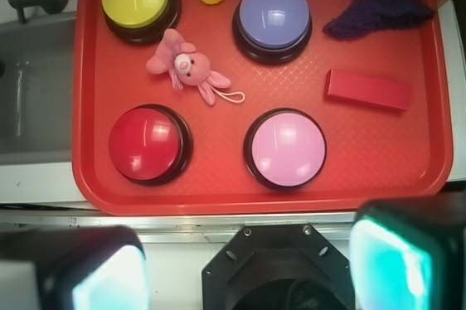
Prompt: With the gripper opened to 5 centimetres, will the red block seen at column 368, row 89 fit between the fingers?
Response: yes

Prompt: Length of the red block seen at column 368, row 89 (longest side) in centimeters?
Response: ~9.8 centimetres

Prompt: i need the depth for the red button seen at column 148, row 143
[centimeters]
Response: ~26.7 centimetres

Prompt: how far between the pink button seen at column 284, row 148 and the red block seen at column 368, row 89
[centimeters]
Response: ~11.7 centimetres

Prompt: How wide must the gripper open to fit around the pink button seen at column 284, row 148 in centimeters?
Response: ~8.3 centimetres

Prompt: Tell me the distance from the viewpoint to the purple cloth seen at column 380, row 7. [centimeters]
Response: ~30.0 centimetres

